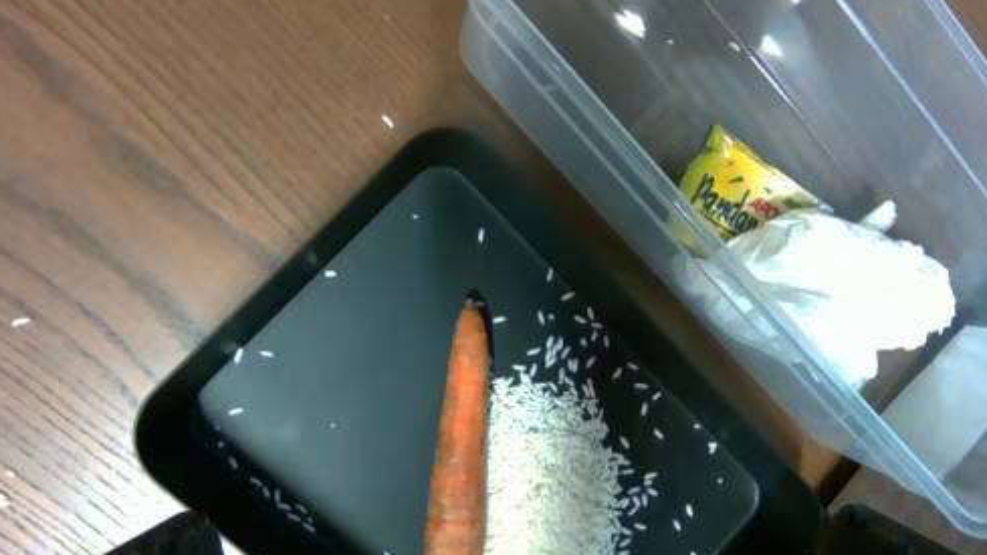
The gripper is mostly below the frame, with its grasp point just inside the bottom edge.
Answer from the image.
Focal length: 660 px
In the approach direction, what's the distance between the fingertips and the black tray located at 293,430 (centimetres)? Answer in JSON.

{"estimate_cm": 17.2}

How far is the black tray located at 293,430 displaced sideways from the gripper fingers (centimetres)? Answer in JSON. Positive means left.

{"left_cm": 10.0}

